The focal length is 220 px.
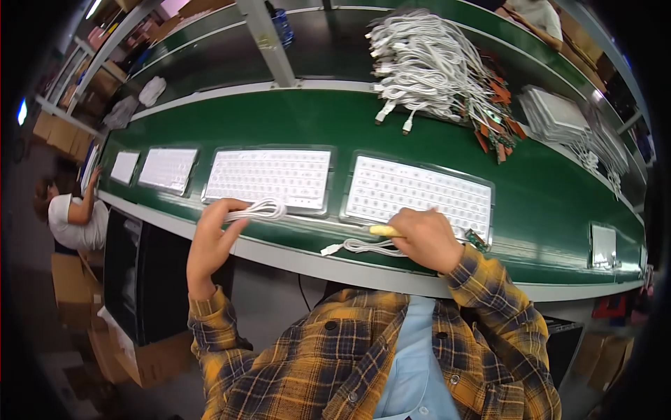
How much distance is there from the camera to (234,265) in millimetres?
1202

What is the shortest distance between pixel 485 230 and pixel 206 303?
0.529 metres

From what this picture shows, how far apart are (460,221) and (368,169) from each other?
21.6 cm

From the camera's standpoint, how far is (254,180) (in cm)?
45.6

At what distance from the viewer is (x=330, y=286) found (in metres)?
0.567

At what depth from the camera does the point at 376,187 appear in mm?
417

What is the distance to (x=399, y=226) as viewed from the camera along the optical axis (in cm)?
29.5

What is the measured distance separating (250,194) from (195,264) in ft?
0.738

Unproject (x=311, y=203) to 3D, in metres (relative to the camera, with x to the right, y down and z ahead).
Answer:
(-0.047, -0.025, 0.432)

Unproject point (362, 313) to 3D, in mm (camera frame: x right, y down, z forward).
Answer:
(38, 135, 278)

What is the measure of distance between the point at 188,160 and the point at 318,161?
1.294 feet

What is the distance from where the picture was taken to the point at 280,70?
43.4cm

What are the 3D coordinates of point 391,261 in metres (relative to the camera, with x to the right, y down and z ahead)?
(0.109, 0.087, 0.402)

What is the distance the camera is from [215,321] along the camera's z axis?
27.4 cm

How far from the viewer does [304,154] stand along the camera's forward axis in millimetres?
453

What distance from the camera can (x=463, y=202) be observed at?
0.387m
